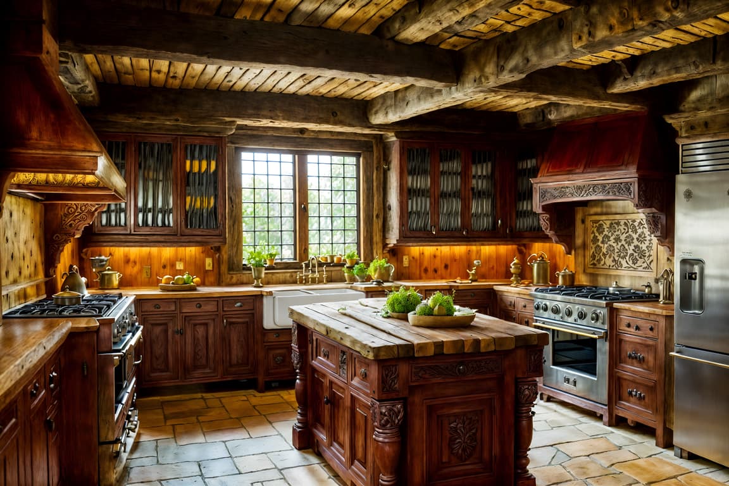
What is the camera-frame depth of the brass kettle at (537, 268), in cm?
673.0
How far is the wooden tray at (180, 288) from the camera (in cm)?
599.6
